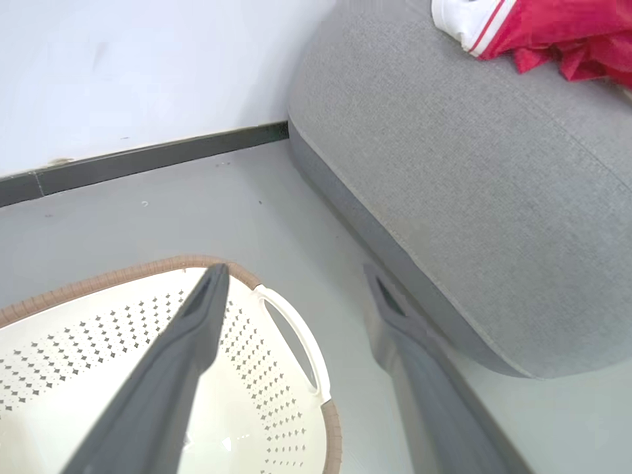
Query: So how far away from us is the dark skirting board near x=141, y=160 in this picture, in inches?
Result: 18.9
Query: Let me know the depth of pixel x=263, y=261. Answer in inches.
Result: 19.3
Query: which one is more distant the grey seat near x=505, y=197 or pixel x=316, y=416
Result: grey seat near x=505, y=197
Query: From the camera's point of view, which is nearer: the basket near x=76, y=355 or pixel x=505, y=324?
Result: basket near x=76, y=355
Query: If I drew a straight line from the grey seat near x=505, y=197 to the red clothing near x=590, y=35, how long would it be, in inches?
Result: 6.1
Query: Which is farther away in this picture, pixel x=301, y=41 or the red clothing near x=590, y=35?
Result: pixel x=301, y=41
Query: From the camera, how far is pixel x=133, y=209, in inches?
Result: 17.9
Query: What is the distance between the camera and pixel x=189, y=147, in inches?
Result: 20.7
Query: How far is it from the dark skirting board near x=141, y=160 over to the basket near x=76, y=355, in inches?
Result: 11.8
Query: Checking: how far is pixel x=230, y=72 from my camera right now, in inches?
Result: 18.0
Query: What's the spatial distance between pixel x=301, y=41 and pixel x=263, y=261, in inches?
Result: 13.4
